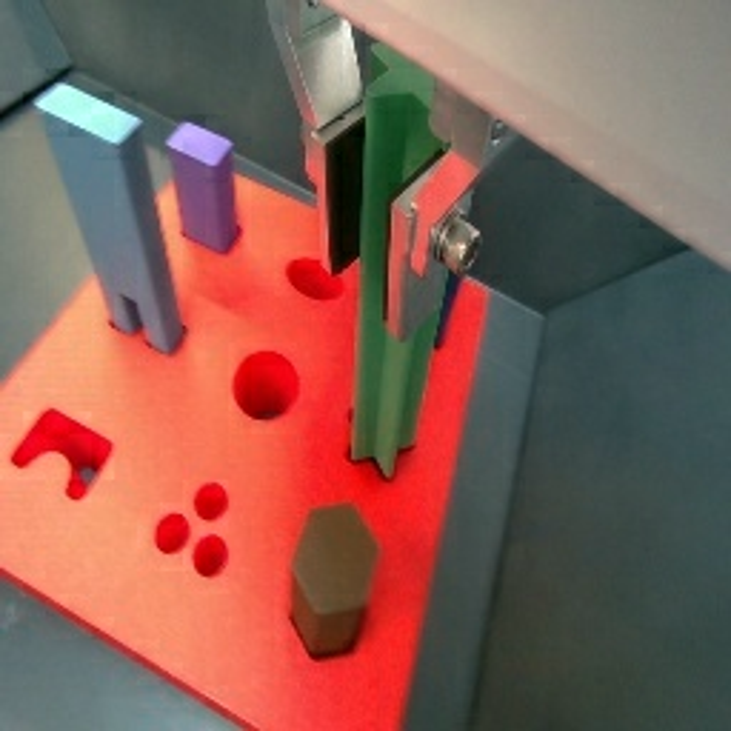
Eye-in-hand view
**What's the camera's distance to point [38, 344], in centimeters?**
24.3

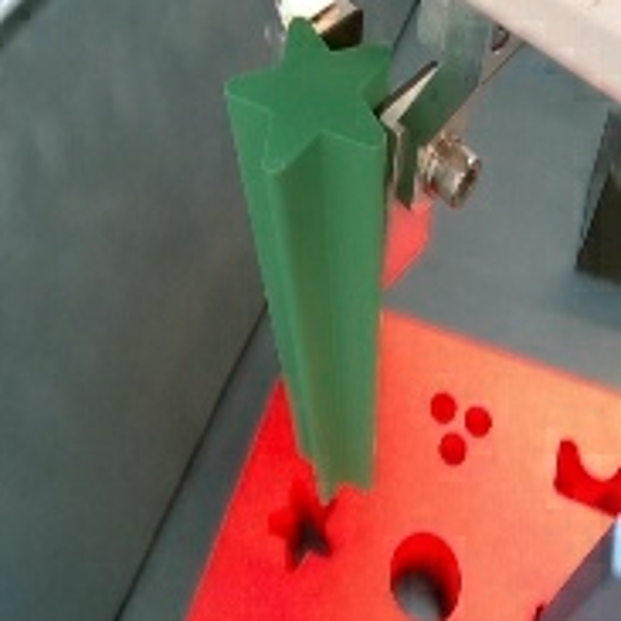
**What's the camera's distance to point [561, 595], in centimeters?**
21.9

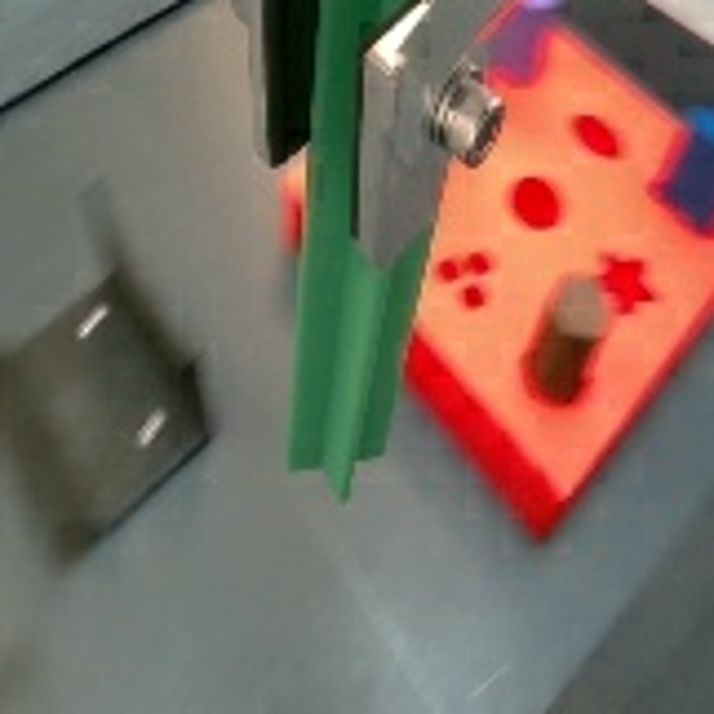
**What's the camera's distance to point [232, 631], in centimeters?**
38.5

